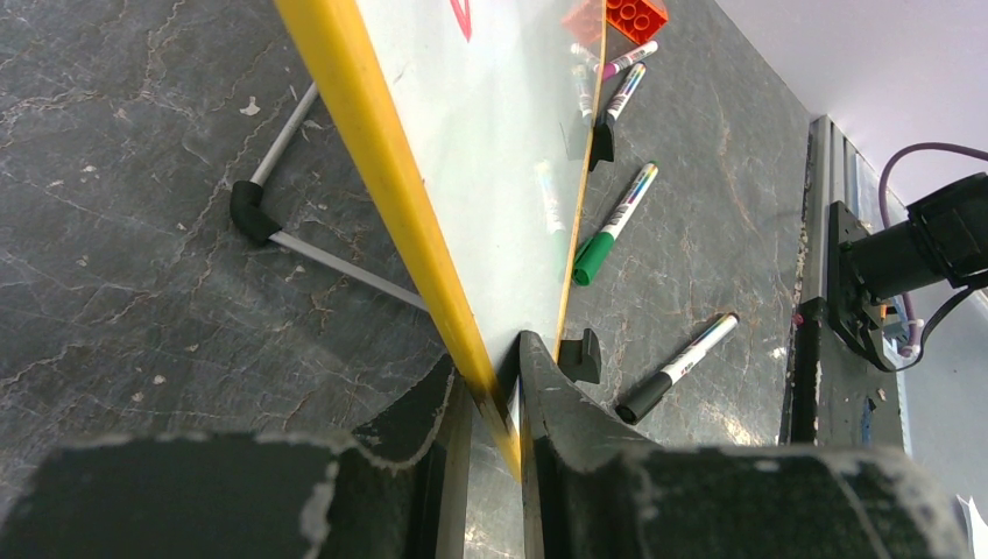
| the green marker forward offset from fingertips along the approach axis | 11.5 centimeters |
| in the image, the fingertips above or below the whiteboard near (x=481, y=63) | below |
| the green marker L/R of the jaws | right |
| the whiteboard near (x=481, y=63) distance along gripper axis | 0.7 centimeters |
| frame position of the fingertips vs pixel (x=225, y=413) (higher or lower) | higher |
